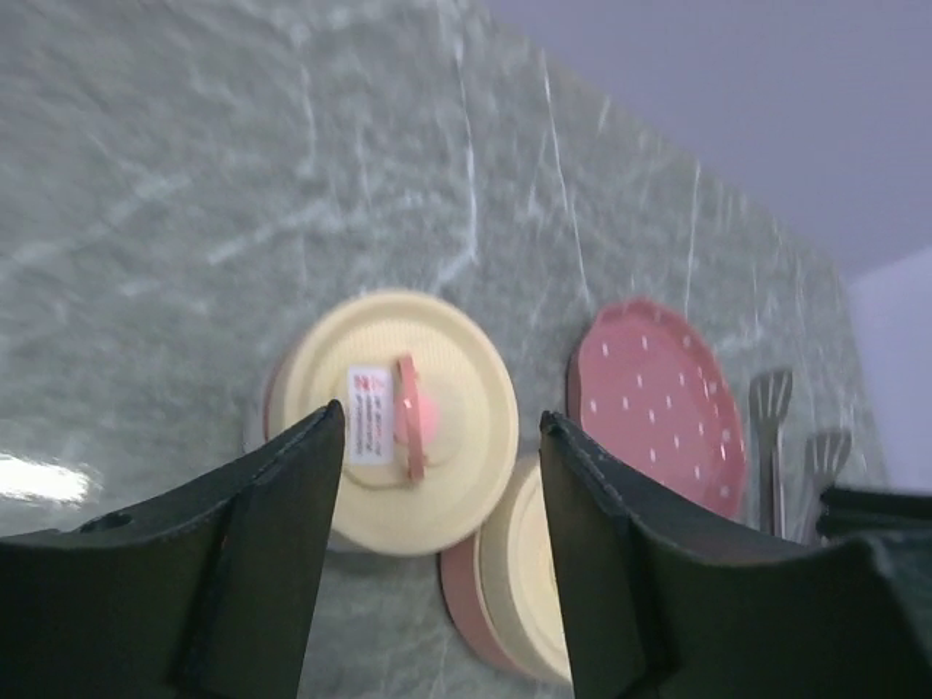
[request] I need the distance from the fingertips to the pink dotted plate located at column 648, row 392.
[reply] 33.9 cm
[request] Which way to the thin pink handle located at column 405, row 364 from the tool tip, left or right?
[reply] left
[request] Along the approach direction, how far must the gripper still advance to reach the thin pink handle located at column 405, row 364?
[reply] 7.6 cm
